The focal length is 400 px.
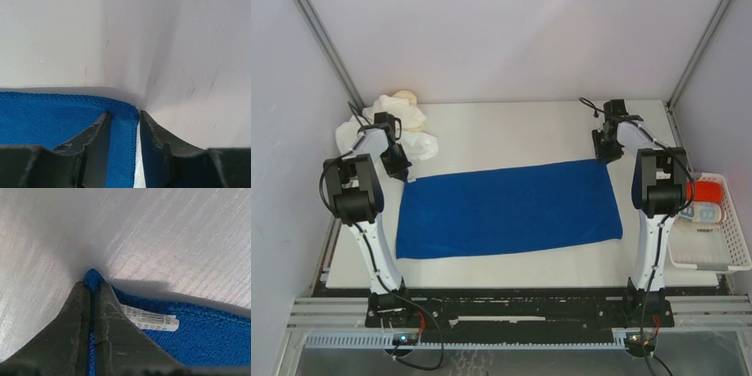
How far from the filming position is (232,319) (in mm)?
164

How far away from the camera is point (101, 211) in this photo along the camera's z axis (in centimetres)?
12.7

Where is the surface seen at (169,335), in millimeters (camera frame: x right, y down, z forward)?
(17, 21, 164)

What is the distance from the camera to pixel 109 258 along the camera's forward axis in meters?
0.14

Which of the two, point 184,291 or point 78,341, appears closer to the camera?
point 78,341

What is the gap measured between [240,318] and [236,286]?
1.7 cm

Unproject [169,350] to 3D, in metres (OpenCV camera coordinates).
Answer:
(0.017, 0.027, 0.169)

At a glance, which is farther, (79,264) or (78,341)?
(79,264)

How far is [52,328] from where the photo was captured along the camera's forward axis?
9.8 centimetres

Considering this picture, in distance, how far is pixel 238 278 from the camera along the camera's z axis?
15.1cm

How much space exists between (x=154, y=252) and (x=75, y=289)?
30mm

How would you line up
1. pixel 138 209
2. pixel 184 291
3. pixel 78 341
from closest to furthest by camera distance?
1. pixel 78 341
2. pixel 138 209
3. pixel 184 291

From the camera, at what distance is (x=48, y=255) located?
0.14 meters

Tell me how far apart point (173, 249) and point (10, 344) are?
0.08m

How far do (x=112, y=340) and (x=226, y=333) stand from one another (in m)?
0.09

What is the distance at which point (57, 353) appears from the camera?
8.3 cm

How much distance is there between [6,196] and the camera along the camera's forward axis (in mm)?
121

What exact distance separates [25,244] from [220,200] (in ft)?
0.21

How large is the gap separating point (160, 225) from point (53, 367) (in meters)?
0.07

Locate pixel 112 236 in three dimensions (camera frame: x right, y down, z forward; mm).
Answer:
(-5, -15, 134)

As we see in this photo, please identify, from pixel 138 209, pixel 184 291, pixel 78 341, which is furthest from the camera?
pixel 184 291

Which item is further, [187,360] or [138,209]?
[187,360]

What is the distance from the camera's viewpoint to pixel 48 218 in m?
0.13
